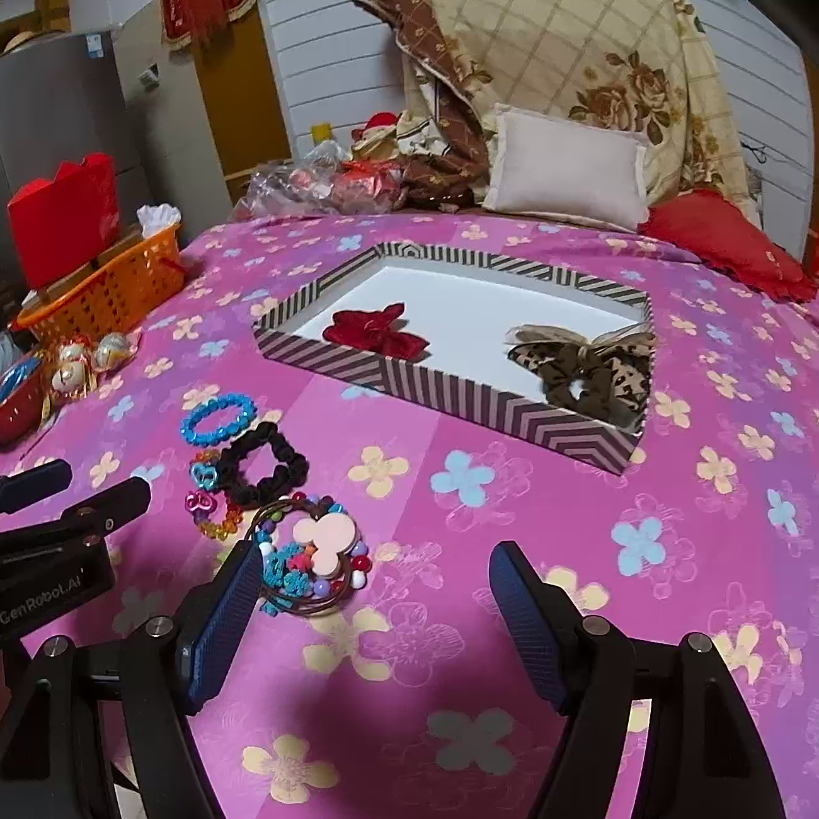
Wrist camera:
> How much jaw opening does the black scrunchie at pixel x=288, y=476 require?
My estimate is 5.5 centimetres.
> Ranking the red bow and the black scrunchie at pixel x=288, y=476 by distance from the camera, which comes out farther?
That would be the red bow.
